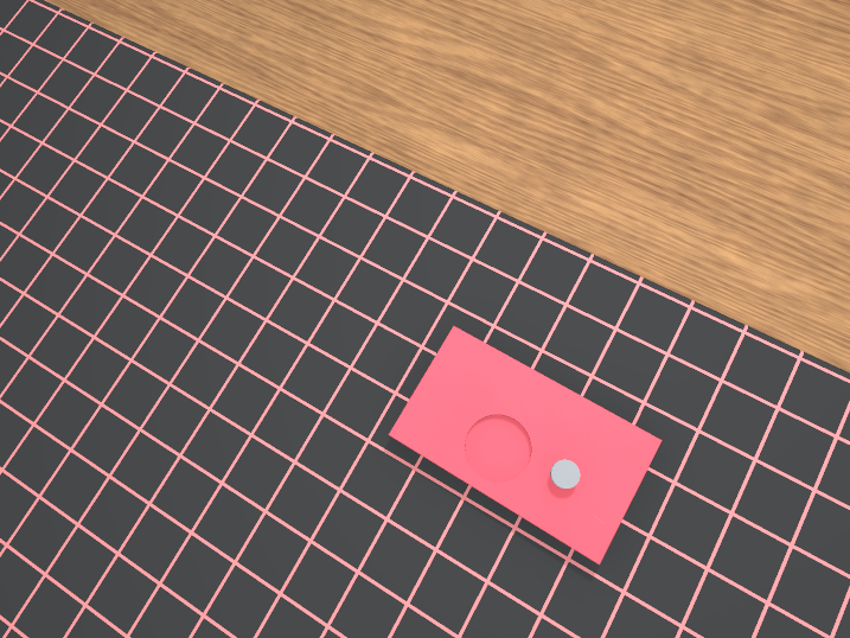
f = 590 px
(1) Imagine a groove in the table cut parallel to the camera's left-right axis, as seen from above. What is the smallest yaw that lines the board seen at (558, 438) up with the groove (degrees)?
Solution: 31 deg.
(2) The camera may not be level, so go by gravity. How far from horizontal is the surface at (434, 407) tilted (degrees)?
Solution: 0 deg.
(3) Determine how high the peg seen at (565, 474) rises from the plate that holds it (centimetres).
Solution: 0.8 centimetres.
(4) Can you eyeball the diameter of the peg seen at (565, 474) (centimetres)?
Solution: 1.9 centimetres.
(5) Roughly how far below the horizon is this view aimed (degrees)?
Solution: 73 deg.
